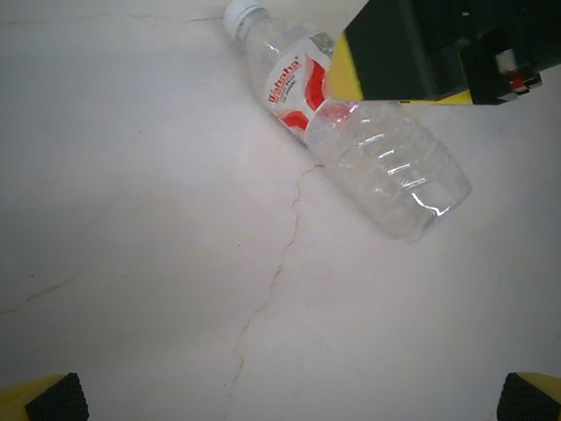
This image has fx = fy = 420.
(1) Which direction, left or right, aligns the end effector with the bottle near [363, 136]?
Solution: right
